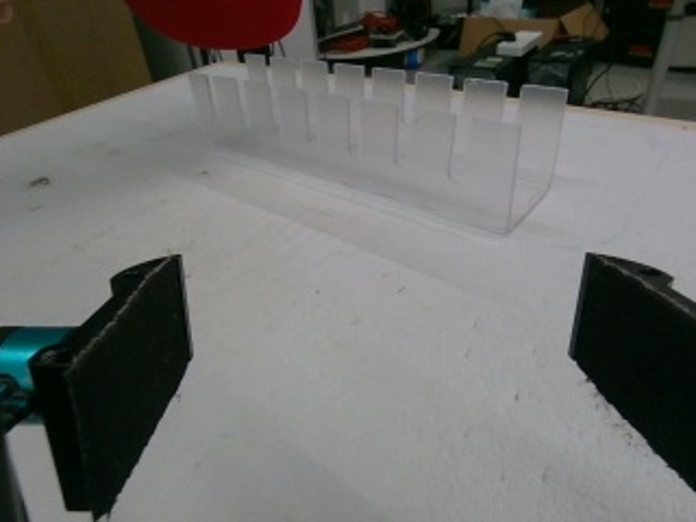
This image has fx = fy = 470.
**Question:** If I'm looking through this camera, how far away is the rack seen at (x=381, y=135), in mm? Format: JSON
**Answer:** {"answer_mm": 296}

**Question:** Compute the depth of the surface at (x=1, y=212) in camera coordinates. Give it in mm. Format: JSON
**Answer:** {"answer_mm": 369}

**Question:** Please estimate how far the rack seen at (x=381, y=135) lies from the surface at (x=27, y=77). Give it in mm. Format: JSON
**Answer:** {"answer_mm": 1715}

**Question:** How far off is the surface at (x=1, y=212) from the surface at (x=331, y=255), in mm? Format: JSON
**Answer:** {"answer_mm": 289}

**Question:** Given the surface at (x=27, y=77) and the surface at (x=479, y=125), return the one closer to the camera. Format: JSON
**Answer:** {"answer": "surface at (x=479, y=125)"}

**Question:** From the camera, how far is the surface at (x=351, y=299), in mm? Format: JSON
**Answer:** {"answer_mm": 245}

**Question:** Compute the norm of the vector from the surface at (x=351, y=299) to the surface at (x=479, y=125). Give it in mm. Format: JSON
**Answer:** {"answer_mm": 114}

